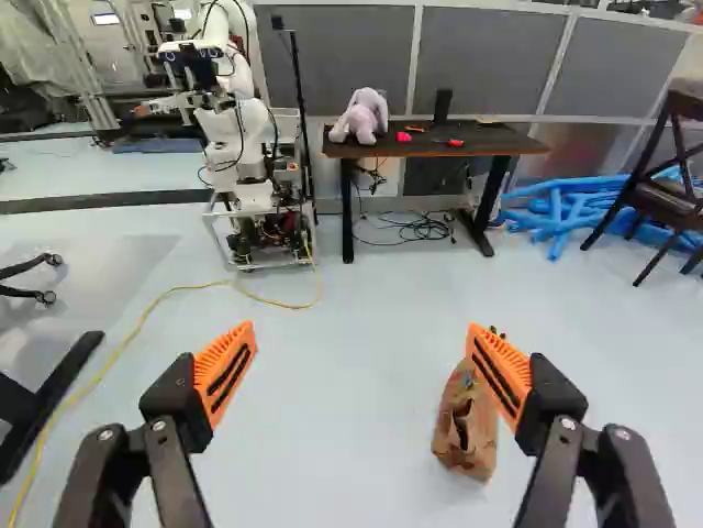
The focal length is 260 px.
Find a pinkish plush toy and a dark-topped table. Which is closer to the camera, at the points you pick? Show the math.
Pinkish plush toy: at (364, 117), depth ≈ 120.2 cm
Dark-topped table: at (484, 138), depth ≈ 133.5 cm
Compare the depths: 120.2 < 133.5
Closer: pinkish plush toy
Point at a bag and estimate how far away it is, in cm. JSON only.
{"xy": [468, 429], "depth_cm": 63.2}
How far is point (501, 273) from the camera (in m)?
1.533
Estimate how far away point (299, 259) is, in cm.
148.5
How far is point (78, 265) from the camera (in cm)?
159.9
